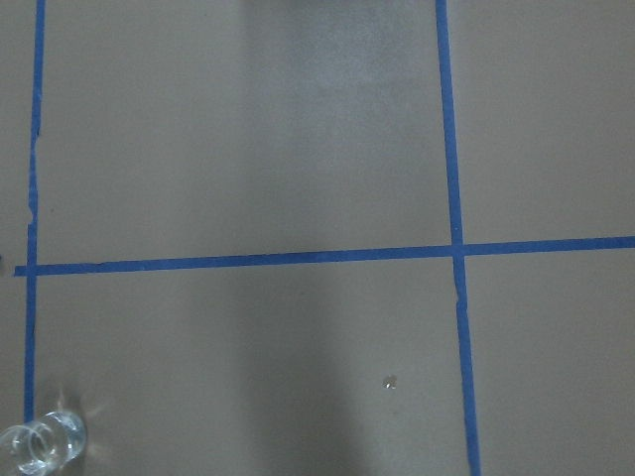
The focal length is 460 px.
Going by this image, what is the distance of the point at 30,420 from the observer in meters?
0.428

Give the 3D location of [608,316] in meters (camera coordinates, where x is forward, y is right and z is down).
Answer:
(0.389, 0.246, 0.068)

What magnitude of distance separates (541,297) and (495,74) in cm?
20.4

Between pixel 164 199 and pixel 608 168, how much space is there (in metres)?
0.402

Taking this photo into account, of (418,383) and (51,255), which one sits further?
(51,255)

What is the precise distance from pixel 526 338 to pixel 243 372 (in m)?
0.248

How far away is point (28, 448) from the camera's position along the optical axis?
0.394 metres

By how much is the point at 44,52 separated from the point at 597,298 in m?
0.573

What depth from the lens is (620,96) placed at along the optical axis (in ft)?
1.328

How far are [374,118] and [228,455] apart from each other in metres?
0.331

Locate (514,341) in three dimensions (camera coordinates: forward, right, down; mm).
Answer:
(393, 168, 90)

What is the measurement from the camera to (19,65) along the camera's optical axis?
18.20 inches

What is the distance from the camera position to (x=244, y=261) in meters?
0.422

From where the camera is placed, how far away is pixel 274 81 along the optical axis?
435mm

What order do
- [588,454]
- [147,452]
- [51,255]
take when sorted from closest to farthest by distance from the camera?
[588,454]
[147,452]
[51,255]

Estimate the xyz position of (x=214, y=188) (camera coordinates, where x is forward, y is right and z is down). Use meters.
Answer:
(0.431, -0.098, -0.045)

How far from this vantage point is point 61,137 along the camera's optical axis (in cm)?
45.1

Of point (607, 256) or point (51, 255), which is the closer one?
point (607, 256)

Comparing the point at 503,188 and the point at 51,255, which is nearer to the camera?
the point at 503,188

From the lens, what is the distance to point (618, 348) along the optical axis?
385mm

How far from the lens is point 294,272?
416 millimetres

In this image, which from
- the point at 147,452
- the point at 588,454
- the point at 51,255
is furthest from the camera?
the point at 51,255

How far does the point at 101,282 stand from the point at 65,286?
0.036 m
